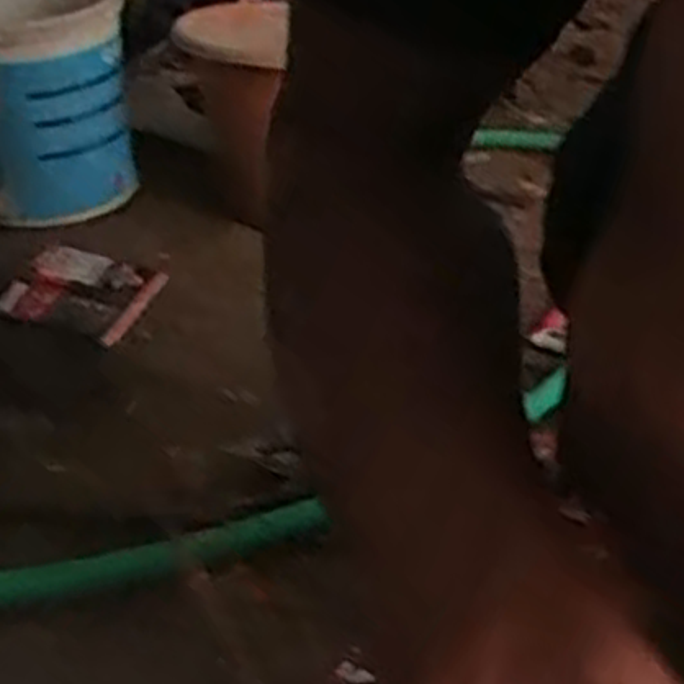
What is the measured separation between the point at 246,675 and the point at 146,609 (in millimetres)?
68

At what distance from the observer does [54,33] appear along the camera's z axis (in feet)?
3.25

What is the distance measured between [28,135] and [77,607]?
0.51 metres

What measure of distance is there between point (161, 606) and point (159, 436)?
211 millimetres

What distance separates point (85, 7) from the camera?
3.389 ft

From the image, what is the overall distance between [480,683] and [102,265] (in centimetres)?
68.7

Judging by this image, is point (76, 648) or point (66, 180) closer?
point (76, 648)

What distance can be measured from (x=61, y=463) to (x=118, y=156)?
42.6cm

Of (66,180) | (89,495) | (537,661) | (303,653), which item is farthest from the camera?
(66,180)

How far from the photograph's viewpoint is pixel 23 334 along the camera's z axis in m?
0.87

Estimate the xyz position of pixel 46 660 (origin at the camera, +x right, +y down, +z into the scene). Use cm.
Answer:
(-15.4, 16.6, 59.8)

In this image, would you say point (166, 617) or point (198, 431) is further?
point (198, 431)

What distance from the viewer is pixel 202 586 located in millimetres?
634

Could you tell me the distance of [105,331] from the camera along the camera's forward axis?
81.5cm

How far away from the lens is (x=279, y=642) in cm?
60.7

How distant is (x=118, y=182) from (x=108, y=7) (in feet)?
0.52

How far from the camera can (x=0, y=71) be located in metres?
0.99

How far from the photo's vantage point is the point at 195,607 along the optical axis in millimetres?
628

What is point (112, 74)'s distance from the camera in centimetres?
102.5

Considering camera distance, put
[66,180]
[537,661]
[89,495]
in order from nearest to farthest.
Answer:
[537,661] → [89,495] → [66,180]

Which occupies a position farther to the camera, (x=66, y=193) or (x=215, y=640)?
(x=66, y=193)

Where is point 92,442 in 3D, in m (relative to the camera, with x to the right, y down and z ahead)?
(-0.169, 0.068, 0.785)

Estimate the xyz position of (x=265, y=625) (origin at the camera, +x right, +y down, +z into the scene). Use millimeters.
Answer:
(-40, 151, 615)
